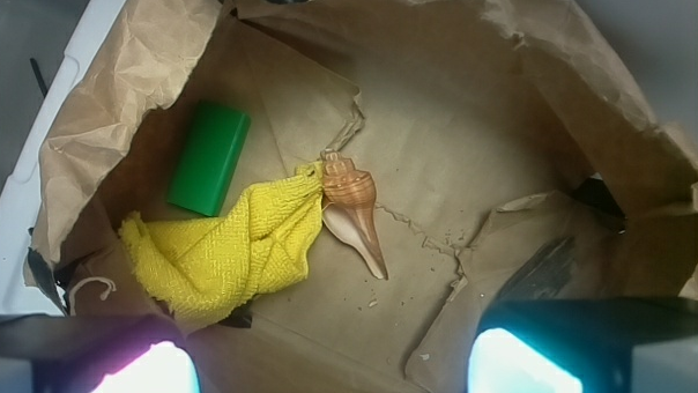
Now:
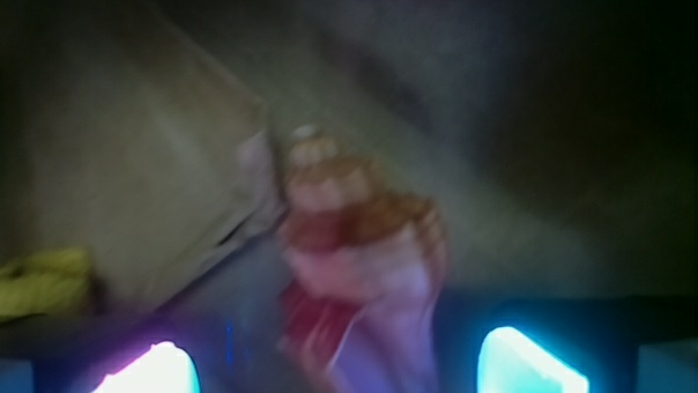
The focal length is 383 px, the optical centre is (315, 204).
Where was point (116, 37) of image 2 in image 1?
[286, 67]
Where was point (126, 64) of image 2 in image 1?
[292, 76]
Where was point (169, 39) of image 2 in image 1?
[306, 65]
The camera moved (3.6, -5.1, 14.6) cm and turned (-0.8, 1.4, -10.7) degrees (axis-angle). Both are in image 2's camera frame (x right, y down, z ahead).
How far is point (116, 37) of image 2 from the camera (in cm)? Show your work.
In image 1: (286, 67)
Lens distortion: too large to triangulate
Depth by eye: about 8.0 cm
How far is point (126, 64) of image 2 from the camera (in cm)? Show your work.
In image 1: (292, 76)
Lens distortion: small
Corrected for the turn = (292, 76) rotated by (0.8, -1.4, 10.7) degrees = (307, 67)
Parallax in x = 307 - 126 = 181 px
Pixels from centre = 307 - 315 = -8 px
Depth = (focal length * move right - pixels from centre * move ahead) / parallax = (383 * 3.6 - (-8) * 14.6) / 181 = (1378.8 - (-116.8)) / 181 = 1495.6 / 181 = 8.3 cm
